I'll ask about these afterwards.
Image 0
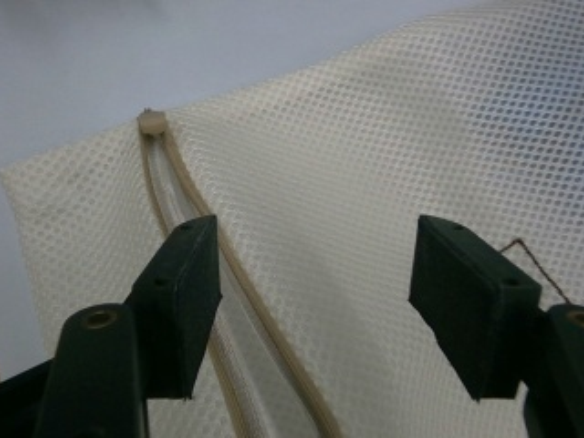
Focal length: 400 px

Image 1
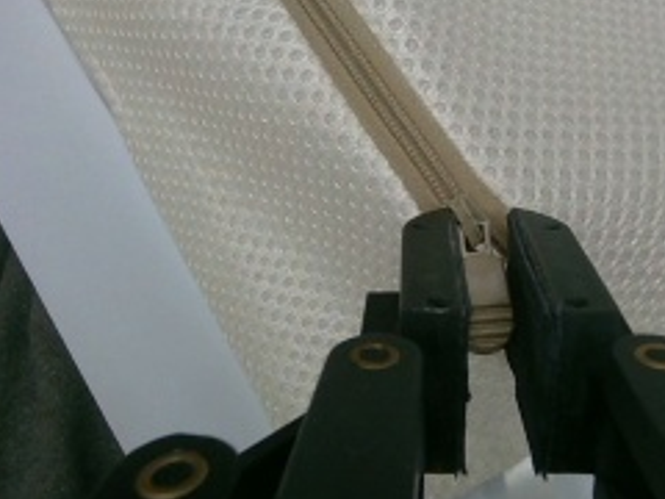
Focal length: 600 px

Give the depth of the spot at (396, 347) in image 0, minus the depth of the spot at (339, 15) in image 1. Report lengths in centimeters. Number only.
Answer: 4.1
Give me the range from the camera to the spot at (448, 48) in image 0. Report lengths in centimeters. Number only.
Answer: 21.0
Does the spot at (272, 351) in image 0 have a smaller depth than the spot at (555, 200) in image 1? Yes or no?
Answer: no
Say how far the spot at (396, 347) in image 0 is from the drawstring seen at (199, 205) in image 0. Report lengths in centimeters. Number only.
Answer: 10.5
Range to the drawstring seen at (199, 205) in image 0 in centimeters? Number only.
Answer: 17.7
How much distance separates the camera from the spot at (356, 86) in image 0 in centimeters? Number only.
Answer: 20.5
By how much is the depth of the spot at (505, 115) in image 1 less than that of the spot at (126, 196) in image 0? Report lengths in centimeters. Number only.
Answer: 6.1
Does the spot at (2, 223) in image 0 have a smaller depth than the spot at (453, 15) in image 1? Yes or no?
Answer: no
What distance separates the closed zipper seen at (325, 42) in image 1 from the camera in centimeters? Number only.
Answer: 12.8
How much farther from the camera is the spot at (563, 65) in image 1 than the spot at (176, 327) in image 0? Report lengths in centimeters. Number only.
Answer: 5.7
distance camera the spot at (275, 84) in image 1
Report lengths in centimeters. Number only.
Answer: 12.9
